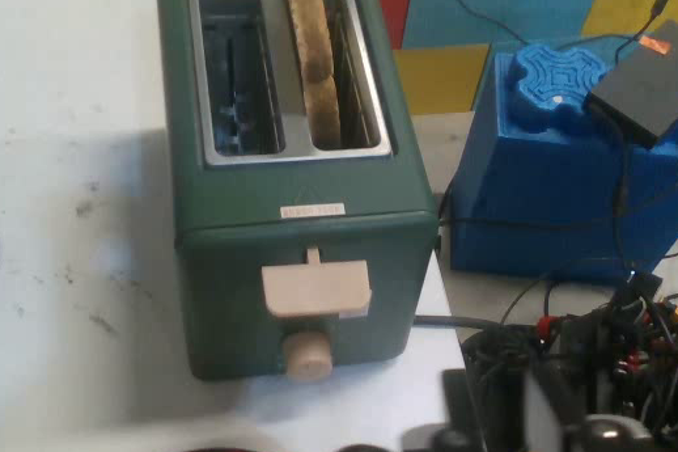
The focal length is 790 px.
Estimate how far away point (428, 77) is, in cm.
135.7
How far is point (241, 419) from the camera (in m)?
0.482
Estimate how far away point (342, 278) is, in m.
0.372
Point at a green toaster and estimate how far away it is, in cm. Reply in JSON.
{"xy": [304, 241], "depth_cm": 37.3}
